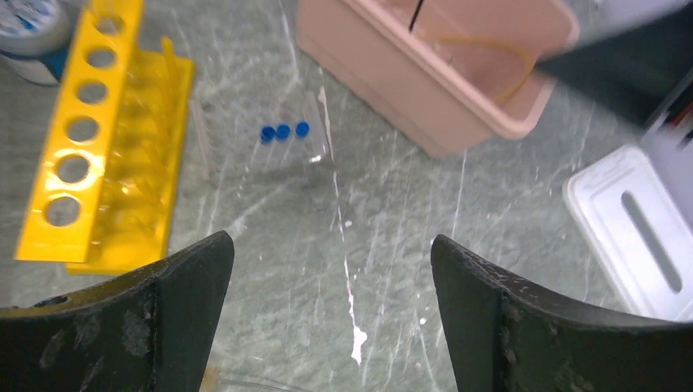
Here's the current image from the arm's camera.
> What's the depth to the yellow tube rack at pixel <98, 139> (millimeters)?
Approximately 263 millimeters.
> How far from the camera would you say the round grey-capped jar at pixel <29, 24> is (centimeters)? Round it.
That's 29 centimeters.
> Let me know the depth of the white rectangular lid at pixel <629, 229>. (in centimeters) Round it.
Around 54 centimeters.
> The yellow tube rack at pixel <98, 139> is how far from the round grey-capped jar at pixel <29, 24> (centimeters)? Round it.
Straight line: 13 centimeters.
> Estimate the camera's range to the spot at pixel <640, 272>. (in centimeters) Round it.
The camera is 52 centimeters from the spot at pixel <640, 272>.
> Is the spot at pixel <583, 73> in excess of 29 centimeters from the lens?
Nope
